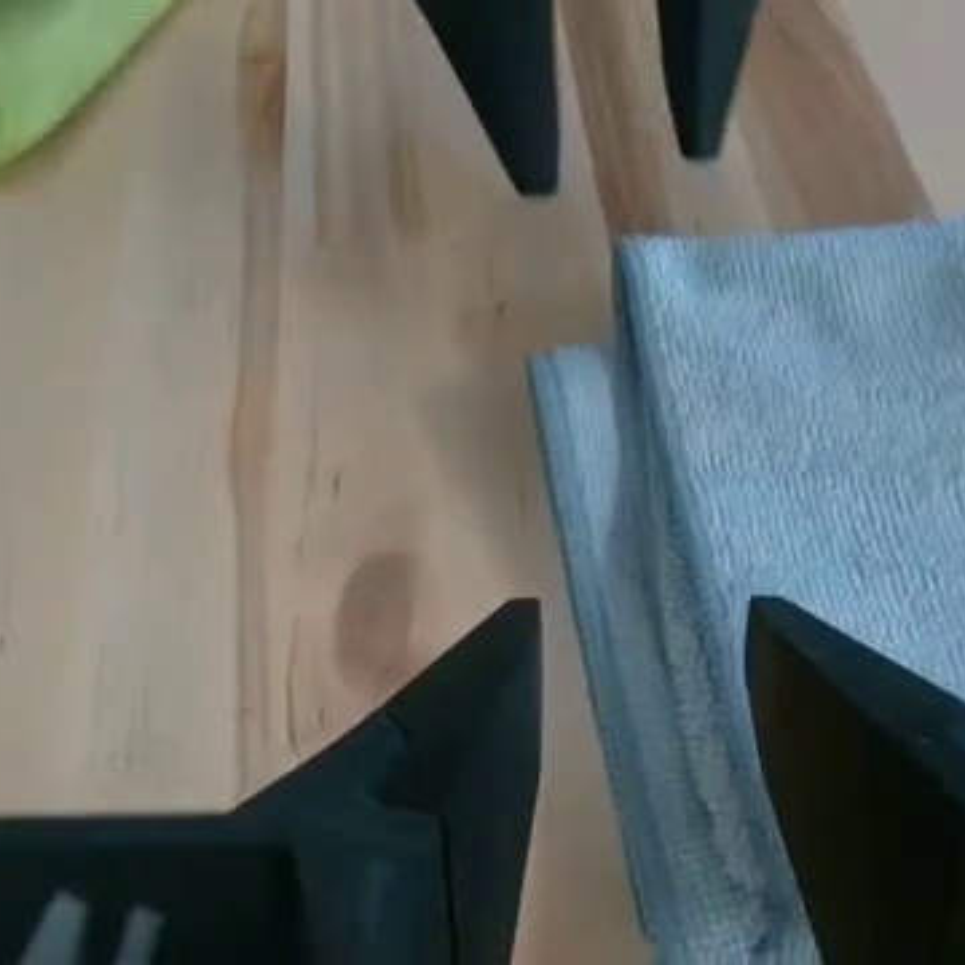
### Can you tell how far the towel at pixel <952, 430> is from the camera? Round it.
about 19 centimeters

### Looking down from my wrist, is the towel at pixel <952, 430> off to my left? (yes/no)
no

